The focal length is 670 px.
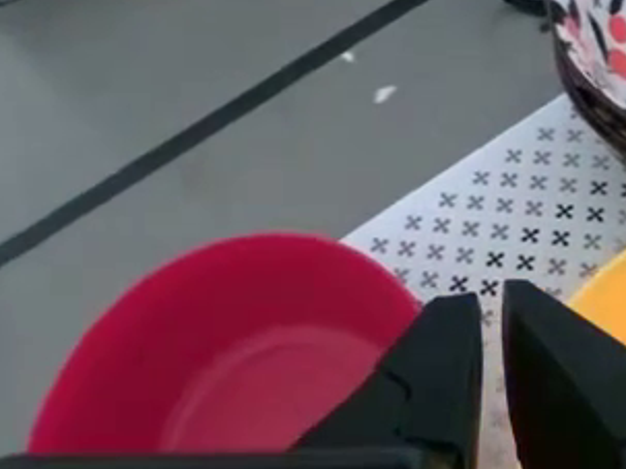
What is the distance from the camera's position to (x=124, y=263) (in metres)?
1.612

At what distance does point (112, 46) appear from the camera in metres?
2.033

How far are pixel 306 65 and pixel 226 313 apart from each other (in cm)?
158.3

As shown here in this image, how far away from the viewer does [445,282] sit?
24.3 cm

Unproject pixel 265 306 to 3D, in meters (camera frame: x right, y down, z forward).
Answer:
(-0.014, 0.023, 0.223)

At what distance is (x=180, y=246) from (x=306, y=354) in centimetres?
138.7

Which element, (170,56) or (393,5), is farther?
(170,56)

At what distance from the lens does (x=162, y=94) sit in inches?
73.26

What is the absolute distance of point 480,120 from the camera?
4.810 ft

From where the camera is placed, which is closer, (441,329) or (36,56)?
(441,329)

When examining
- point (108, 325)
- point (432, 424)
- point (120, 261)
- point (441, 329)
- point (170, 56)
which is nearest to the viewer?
point (432, 424)

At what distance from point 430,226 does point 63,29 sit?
2.152 meters

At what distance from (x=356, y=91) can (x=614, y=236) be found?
1.452 metres

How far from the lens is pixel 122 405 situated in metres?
0.216

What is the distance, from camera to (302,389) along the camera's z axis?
225 millimetres

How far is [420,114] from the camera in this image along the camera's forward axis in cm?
153.2

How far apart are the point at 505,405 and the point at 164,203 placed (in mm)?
1511

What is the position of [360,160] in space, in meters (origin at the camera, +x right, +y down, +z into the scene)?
(0.112, -0.171, 1.528)

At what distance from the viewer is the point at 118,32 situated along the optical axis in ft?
6.746

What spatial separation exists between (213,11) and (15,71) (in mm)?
634

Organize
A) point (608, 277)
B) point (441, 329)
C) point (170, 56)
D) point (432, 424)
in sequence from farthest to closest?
1. point (170, 56)
2. point (608, 277)
3. point (441, 329)
4. point (432, 424)

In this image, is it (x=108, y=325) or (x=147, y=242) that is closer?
(x=108, y=325)

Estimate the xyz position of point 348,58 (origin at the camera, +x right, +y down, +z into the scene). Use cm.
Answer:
(9.2, -45.0, 169.5)
